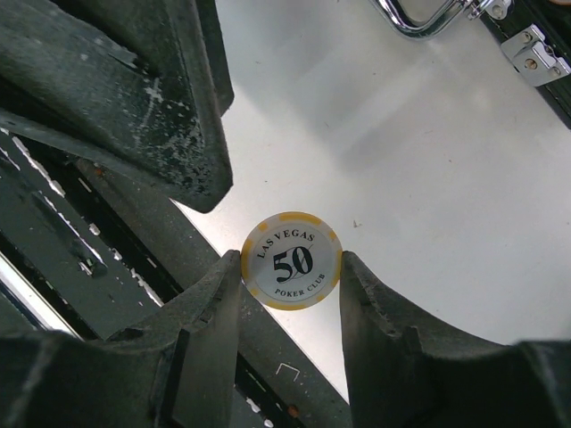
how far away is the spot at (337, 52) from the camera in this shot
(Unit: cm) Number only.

20.1

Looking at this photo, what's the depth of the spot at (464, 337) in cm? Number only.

7.0

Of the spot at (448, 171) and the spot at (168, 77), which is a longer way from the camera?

spot at (448, 171)

